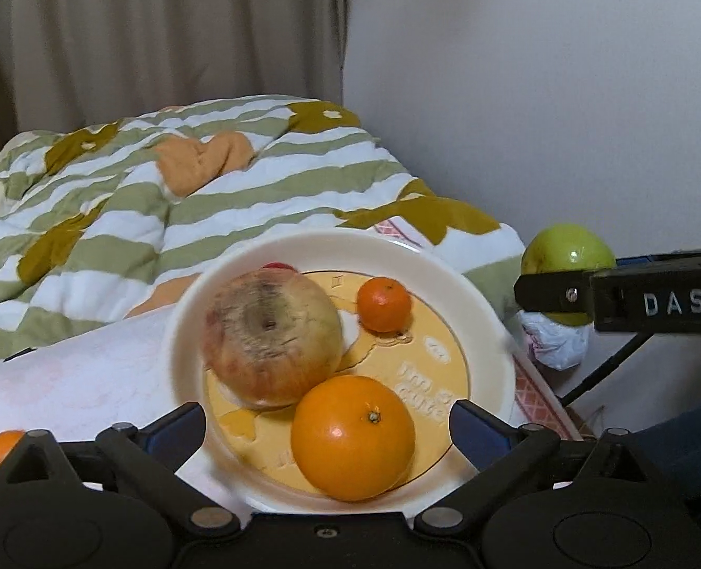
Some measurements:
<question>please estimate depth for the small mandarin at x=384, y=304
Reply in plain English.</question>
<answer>The small mandarin at x=384, y=304 has a depth from the camera of 24.3cm.</answer>
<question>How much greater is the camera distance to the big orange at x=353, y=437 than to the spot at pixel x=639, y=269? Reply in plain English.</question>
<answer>Taking the spot at pixel x=639, y=269 as the reference, the big orange at x=353, y=437 is farther away by 5.1cm.</answer>
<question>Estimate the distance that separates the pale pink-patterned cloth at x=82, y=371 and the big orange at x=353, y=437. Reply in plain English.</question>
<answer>The Euclidean distance from the pale pink-patterned cloth at x=82, y=371 to the big orange at x=353, y=437 measures 19.1cm.</answer>
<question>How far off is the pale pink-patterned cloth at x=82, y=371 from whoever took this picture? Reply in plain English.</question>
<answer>From the viewpoint of this photo, the pale pink-patterned cloth at x=82, y=371 is 21.3cm away.</answer>
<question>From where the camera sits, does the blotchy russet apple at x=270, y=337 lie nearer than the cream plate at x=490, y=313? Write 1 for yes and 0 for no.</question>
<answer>1</answer>
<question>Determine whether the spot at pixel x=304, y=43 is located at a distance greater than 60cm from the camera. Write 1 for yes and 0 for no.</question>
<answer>1</answer>
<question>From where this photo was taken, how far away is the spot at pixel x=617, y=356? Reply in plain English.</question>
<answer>The camera sees the spot at pixel x=617, y=356 at a depth of 43.0cm.</answer>
